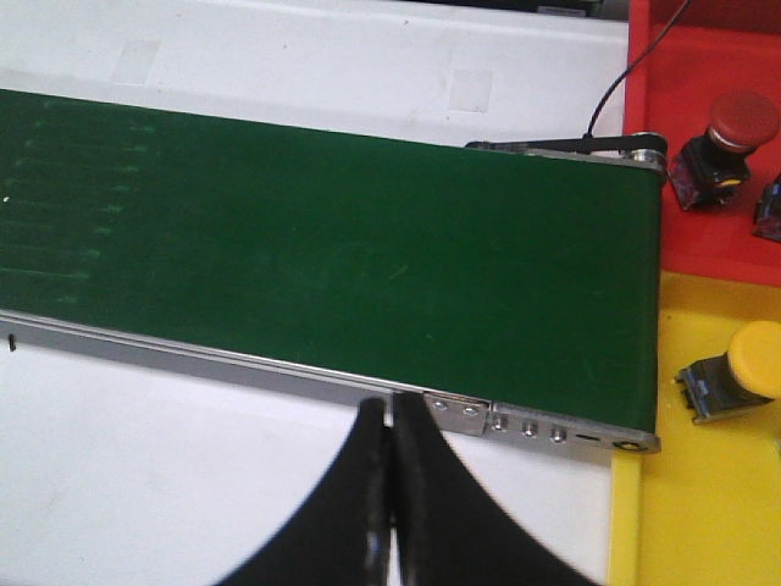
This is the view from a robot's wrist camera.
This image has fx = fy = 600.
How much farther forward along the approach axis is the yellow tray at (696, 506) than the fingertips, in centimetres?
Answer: 16.9
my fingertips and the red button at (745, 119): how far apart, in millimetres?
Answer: 325
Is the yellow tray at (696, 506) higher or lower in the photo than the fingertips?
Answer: lower
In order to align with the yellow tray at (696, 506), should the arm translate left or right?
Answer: right
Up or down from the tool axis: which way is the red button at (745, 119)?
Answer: up
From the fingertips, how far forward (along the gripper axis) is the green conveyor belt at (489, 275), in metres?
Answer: 0.204
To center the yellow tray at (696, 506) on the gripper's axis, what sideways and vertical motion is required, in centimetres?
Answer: 16.4 right, 16.0 down
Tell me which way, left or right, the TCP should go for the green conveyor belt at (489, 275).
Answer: right
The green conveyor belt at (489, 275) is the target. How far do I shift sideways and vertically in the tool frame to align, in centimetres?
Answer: 5.1 right, 4.0 down
